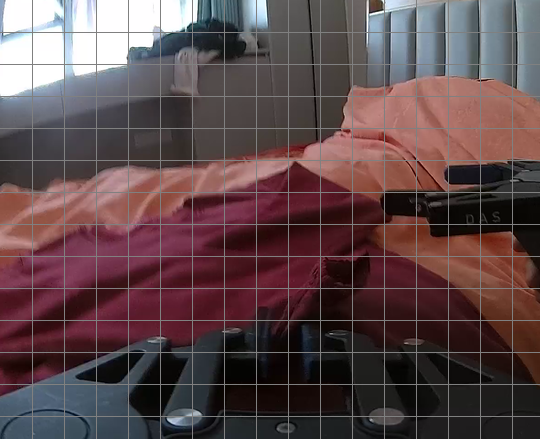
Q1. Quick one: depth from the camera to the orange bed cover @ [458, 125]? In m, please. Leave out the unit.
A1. 0.58

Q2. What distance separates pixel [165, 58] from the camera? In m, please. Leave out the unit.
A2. 1.60

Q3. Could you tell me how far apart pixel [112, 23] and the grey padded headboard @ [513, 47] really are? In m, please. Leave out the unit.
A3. 2.49

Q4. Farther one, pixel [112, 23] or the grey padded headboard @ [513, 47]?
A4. pixel [112, 23]

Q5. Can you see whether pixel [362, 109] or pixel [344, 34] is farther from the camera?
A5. pixel [344, 34]

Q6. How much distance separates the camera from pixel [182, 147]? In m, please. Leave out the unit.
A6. 2.15

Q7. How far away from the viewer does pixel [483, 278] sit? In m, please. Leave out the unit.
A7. 0.26

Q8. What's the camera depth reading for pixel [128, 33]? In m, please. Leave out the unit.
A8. 2.14

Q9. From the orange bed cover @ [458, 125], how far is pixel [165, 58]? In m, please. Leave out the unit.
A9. 1.51

